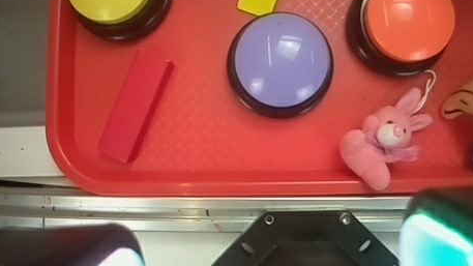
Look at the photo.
Tell me how wide the red block is. (Unit: centimetres) Number only.
Answer:
3.2
Can you estimate how long the red block is, in centimetres? Number only.
Answer:
9.5
Tell me the distance from the camera to the red block. (Unit: centimetres) Number only.
Answer:
28.2
